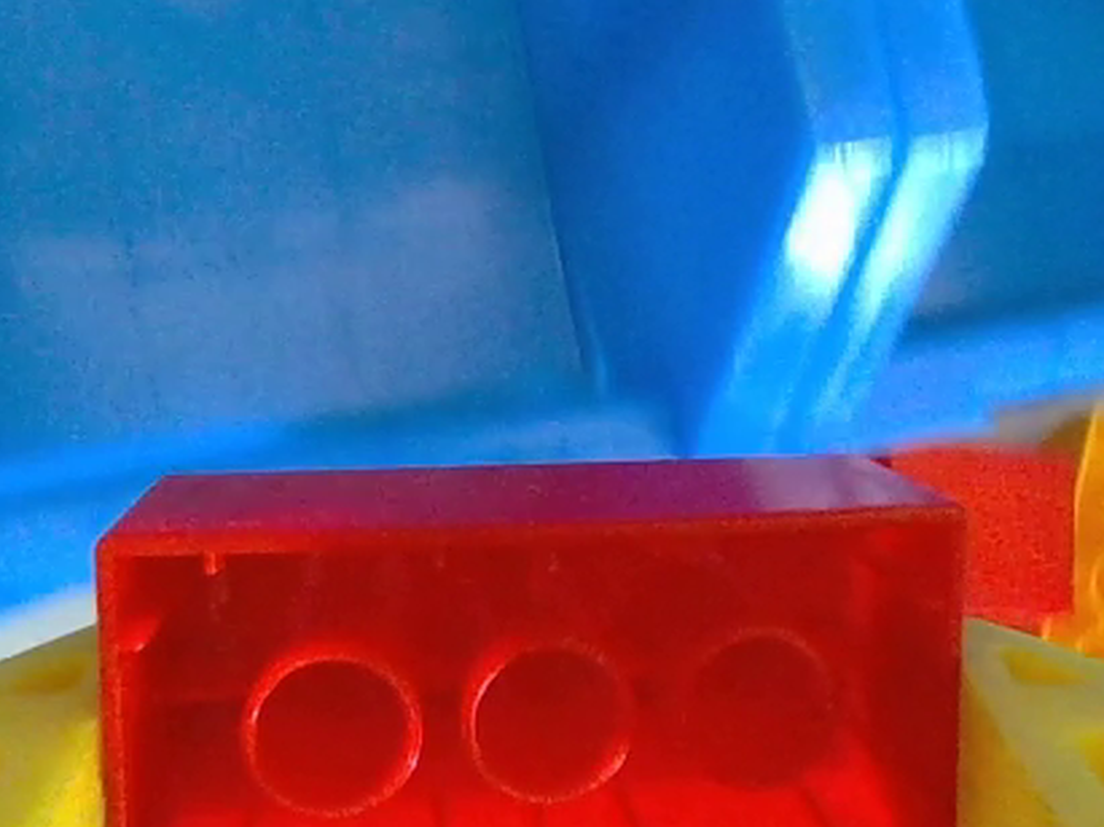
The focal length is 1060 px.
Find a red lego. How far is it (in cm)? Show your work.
Position in the image: (613, 694)
Opposite edges: (104, 712), (958, 686)
Size in pixels = √((958 − 104)² + (712 − 686)²) = 854 px
Real size ≈ 6.1 cm
Distance = focal length × real size ÷ size in pixels = 1060 × 6.1 ÷ 854 = 7.6 cm
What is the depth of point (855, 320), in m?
0.132
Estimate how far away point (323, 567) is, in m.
0.075
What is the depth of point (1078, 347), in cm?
17.4
